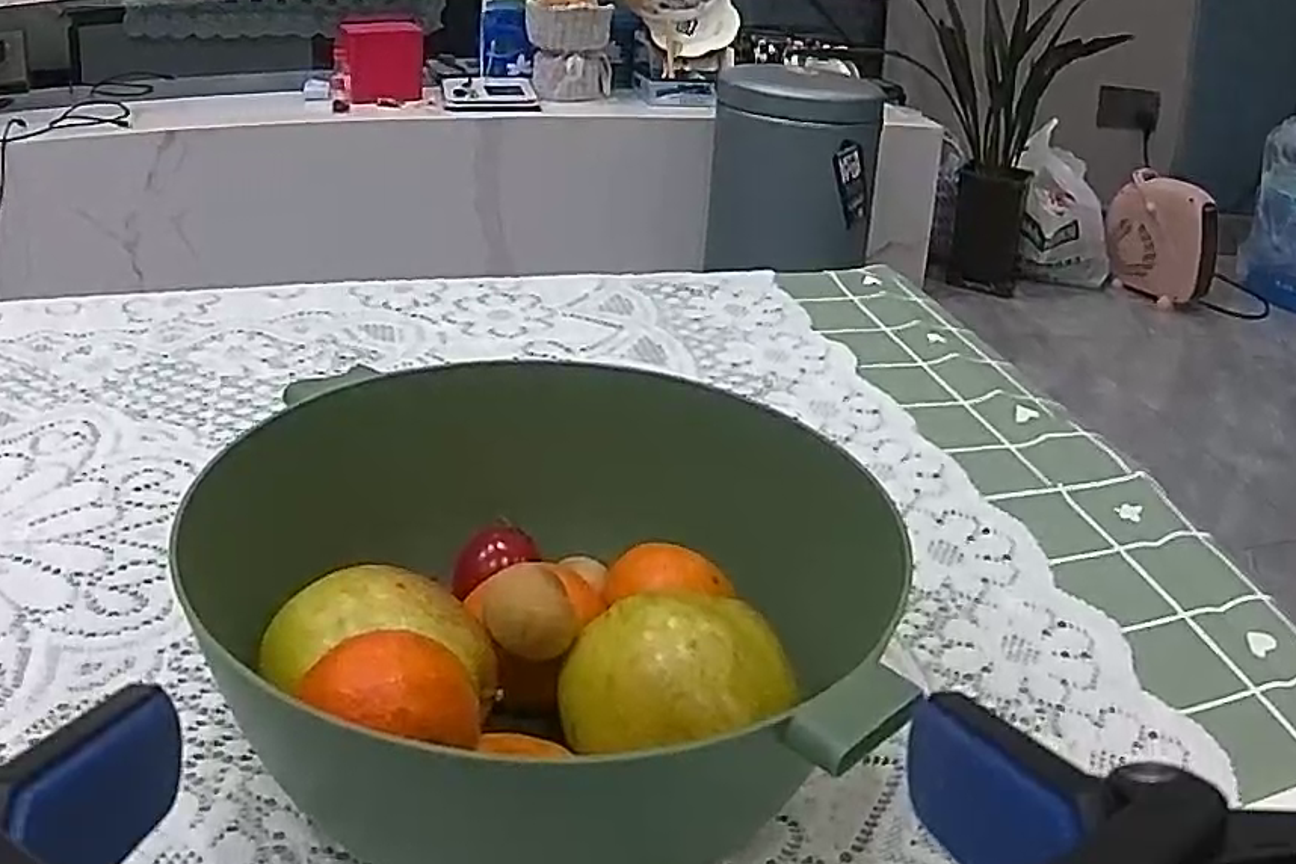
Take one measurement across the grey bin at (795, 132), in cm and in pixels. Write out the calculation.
Real span ≈ 24.0 cm
Opposite edges: (712, 164), (875, 177)
Apparent span = sqrt((875 - 712)^2 + (177 - 164)^2) = 164 px
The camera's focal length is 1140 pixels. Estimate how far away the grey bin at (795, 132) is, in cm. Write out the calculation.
Distance = focal length * real span / apparent span = 1140 * 24.0 / 164 = 166.8 cm
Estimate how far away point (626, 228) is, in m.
1.790
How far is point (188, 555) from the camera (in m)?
0.287
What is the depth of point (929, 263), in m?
2.010
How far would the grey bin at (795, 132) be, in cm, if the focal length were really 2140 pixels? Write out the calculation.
Distance = focal length * real span / apparent span = 2140 * 24.0 / 164 = 313.2 cm
